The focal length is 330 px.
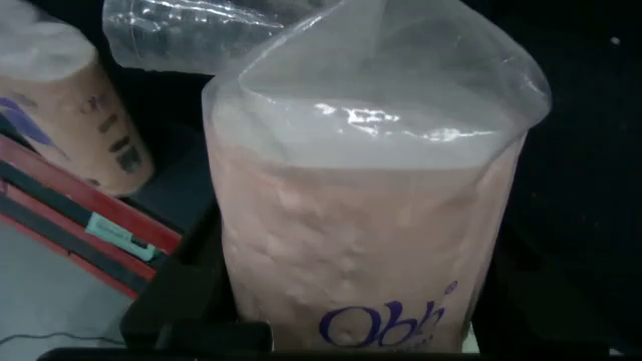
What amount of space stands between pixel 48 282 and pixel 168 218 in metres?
1.129

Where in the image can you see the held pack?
[371, 231]

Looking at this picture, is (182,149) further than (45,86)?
Yes

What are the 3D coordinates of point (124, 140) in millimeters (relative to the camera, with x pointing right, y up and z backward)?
(-225, 46, -372)

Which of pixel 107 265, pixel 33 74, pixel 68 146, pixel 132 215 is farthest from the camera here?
pixel 107 265

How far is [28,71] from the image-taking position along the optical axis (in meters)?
0.255

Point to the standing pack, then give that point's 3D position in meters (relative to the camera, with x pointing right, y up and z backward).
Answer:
[70,110], at (-0.228, 0.064, -0.294)

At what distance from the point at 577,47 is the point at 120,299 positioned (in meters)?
1.396

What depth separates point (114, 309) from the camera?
44.93 inches

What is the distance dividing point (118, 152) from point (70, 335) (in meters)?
1.092

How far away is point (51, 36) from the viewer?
27.4 centimetres

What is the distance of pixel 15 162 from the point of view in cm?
44.8

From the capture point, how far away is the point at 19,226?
3.703 ft

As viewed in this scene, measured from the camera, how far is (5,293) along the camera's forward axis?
1120mm

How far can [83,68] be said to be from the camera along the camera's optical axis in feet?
0.938

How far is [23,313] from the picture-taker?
3.608 feet

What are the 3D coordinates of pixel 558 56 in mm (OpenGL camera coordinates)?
(259, 136, -353)

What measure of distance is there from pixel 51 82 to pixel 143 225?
192 mm

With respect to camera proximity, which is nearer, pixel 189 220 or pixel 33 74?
pixel 33 74
